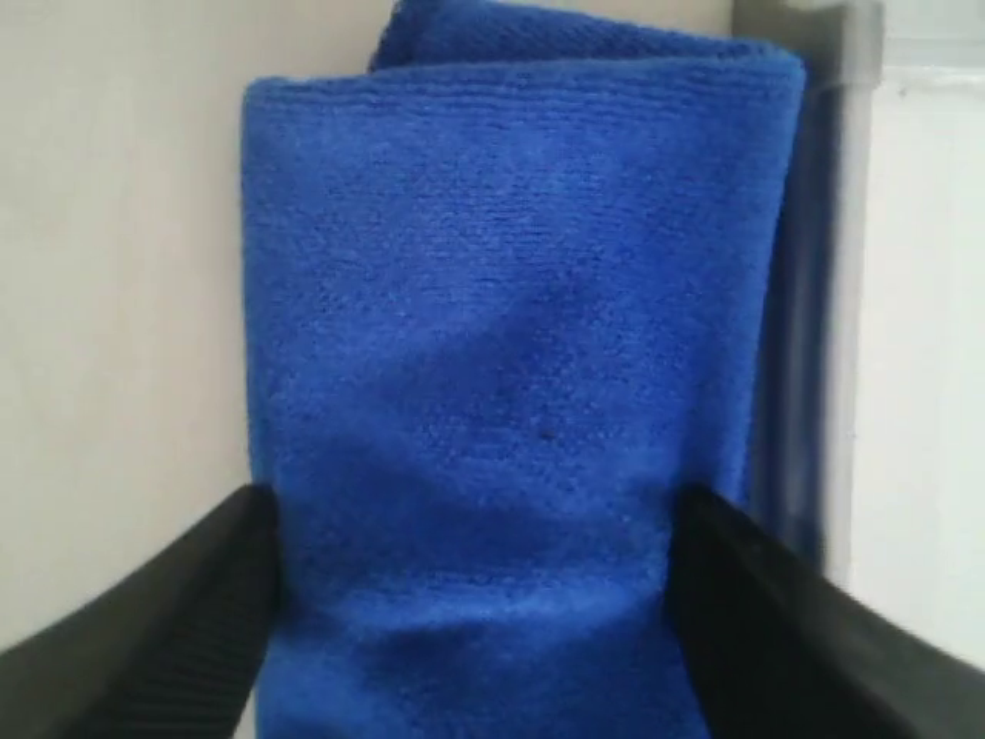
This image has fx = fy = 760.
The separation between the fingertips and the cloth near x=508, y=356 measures 1.3 inches.
